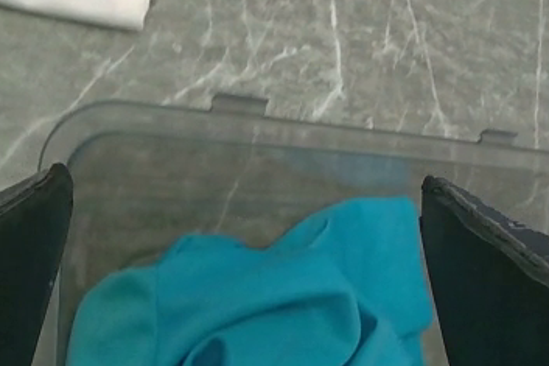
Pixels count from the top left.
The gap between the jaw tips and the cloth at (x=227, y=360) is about 7 in.
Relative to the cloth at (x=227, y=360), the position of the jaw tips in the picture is higher.
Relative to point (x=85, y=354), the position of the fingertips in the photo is higher.
